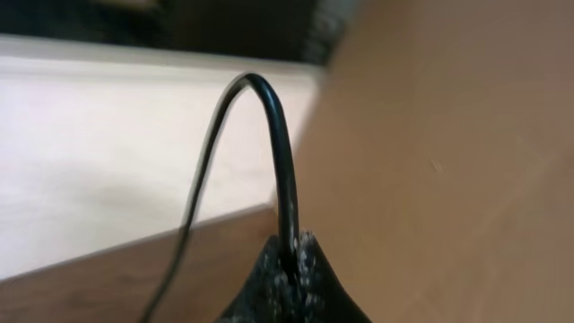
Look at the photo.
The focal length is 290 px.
Comparing how far the spot at pixel (174, 249) and the spot at pixel (557, 291) are from the camera, the nearer is the spot at pixel (557, 291).
Measured from the camera, the spot at pixel (96, 308) is 18.8 inches away.
The direct distance between the spot at pixel (557, 291) and the spot at pixel (438, 67) works out to 13.7 inches.
The actual distance between the spot at pixel (499, 35) and the spot at pixel (409, 127) is close to 6.9 inches.
From the spot at pixel (96, 308) to the spot at pixel (449, 272) it is 23.2 inches.
